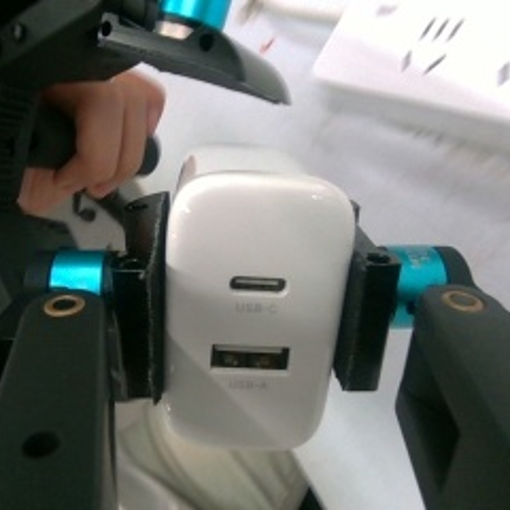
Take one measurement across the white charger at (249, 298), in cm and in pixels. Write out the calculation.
Actual size ≈ 3.4 cm
Endpoints: (166, 290), (341, 307)
Size in the image = √((341 − 166)² + (307 − 290)²) = 176 px
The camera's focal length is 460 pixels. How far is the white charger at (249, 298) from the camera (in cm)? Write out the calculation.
Depth = focal length × actual size / size in the image = 460 × 3.4 / 176 = 8.9 cm
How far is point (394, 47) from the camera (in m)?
0.198
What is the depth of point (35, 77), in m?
0.144
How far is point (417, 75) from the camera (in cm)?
18.5
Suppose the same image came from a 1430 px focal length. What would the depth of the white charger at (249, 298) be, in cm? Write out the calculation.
Depth = focal length × actual size / size in the image = 1430 × 3.4 / 176 = 27.6 cm
